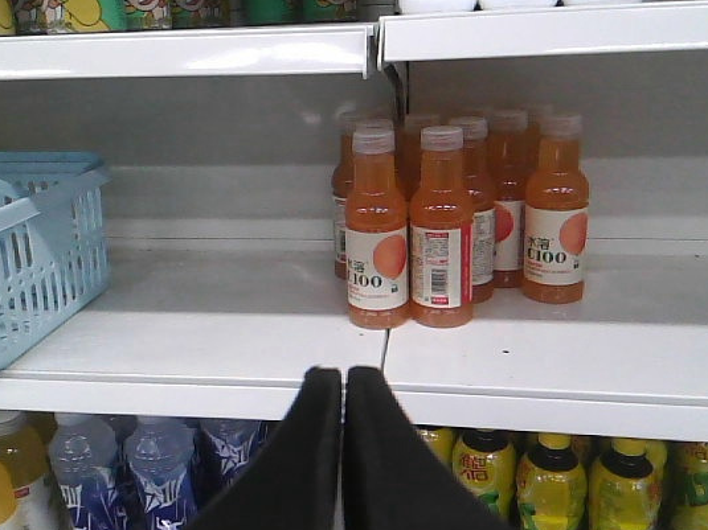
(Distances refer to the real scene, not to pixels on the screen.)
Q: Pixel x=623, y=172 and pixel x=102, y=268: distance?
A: 63.5 cm
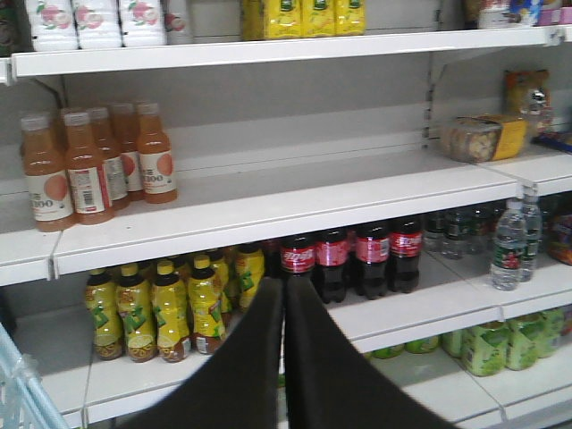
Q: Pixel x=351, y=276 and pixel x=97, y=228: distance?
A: 58.4 cm
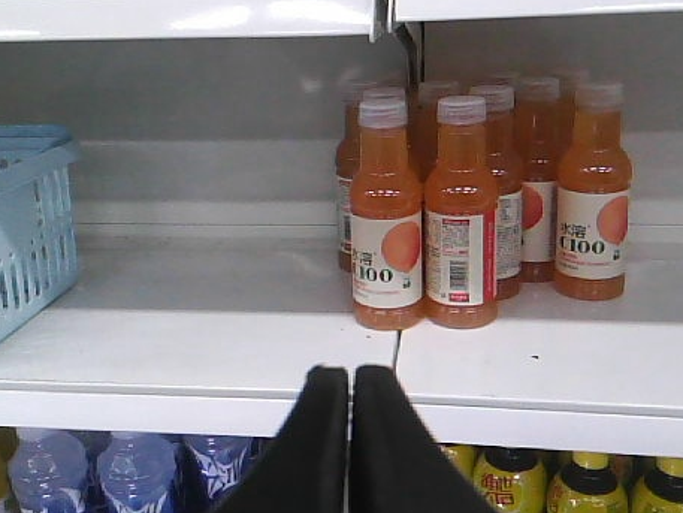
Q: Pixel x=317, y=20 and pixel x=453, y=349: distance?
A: 29.5 cm
